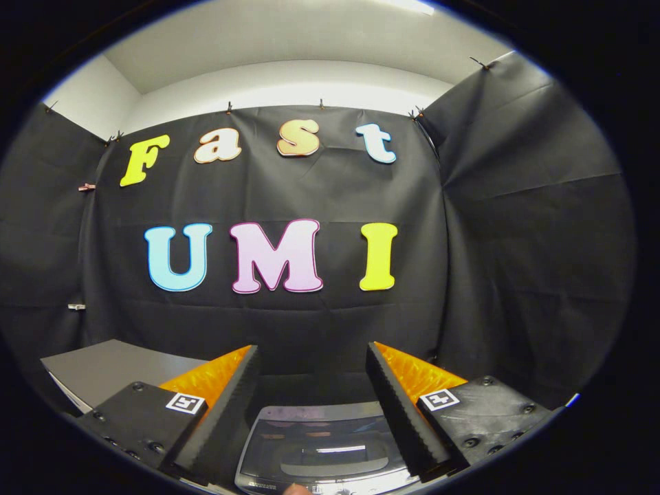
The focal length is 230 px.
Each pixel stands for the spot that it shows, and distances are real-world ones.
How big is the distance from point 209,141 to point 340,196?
2.081 feet

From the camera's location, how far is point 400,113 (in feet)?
3.16

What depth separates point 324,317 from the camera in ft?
2.54

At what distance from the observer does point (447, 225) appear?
2.936 feet

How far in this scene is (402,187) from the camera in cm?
88.1

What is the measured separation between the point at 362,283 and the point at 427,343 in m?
0.44

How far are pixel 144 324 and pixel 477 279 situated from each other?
4.493 feet

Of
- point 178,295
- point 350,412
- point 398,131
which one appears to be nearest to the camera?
point 350,412

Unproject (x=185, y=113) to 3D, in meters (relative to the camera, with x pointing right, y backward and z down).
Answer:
(-0.709, -0.762, -0.800)

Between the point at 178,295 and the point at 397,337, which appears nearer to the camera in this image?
the point at 178,295

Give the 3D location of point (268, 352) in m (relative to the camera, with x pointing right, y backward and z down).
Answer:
(-0.221, -0.725, 0.443)

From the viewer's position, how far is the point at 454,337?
2.579 ft

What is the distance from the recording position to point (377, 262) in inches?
32.78

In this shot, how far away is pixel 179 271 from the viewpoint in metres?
0.70

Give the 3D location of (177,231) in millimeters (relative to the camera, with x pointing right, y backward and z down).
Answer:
(-570, -709, -77)

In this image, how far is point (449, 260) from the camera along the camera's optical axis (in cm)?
87.5

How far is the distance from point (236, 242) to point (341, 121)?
767 millimetres

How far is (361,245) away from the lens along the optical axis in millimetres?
828

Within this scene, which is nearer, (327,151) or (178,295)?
(178,295)

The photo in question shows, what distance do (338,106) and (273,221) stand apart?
2.419 ft

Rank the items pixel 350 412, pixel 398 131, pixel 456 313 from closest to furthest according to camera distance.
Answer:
pixel 350 412, pixel 456 313, pixel 398 131

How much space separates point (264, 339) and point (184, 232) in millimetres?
545
